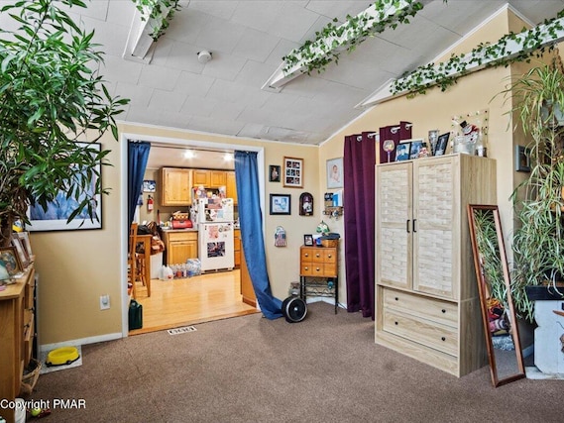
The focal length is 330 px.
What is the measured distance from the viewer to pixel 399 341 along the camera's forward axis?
116 inches

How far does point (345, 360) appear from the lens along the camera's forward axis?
2775 millimetres

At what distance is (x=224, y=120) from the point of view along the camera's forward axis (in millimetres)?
3570

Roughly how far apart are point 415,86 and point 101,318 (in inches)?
148

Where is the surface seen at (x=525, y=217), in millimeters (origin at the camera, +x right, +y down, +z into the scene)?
(1857, 46, 2577)

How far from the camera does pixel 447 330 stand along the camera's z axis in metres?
2.64

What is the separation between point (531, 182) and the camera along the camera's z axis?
2.73 meters

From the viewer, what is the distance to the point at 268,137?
4.11 meters

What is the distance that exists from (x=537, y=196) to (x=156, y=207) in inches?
246

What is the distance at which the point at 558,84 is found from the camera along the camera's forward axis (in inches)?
93.3

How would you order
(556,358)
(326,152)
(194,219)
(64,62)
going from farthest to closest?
(194,219), (326,152), (556,358), (64,62)

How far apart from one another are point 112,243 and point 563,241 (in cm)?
381

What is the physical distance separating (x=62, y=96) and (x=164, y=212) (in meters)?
6.01

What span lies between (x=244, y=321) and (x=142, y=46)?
284 cm

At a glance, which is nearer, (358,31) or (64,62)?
(64,62)

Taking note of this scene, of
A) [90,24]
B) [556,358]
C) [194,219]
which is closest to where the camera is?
[90,24]

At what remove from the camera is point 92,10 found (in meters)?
2.05

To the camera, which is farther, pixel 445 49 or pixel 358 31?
pixel 445 49

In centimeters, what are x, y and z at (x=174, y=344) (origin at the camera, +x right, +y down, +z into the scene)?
(-100, 124, 310)

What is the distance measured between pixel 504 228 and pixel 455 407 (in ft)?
4.79

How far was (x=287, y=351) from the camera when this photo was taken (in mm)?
2952

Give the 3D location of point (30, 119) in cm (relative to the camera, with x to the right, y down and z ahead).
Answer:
(-78, -29, 102)

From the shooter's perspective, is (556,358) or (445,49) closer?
(556,358)
